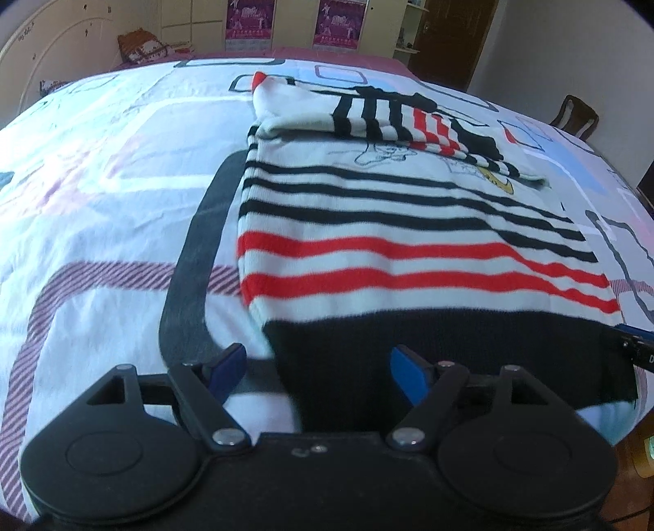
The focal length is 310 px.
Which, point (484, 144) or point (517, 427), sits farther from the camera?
point (484, 144)

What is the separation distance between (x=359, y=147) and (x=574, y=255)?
276mm

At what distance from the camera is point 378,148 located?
1.032ft

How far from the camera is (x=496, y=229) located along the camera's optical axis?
0.25 m

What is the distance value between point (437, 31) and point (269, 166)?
3364mm

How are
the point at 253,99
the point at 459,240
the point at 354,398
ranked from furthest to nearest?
1. the point at 253,99
2. the point at 459,240
3. the point at 354,398

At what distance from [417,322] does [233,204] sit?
0.16 meters

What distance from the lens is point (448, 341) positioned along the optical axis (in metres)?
0.17

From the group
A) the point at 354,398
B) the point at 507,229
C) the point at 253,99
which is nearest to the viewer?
the point at 354,398

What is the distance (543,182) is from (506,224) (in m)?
0.20

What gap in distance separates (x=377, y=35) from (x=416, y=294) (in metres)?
2.78

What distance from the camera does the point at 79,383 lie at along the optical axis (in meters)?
0.12

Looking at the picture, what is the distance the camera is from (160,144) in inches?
10.72

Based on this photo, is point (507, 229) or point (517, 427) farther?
point (507, 229)

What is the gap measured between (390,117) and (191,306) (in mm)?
340

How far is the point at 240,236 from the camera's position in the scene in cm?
19.6

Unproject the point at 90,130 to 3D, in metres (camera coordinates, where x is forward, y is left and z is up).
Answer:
(0.278, 0.299, 0.191)

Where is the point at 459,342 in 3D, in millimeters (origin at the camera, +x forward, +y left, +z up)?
(171, -86, -40)

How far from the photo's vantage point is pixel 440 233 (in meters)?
0.23

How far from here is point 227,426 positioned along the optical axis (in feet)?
0.20

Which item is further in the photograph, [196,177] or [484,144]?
[484,144]

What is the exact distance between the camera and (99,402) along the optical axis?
68 millimetres

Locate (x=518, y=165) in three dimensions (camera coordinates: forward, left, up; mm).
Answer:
(364, -302, 168)
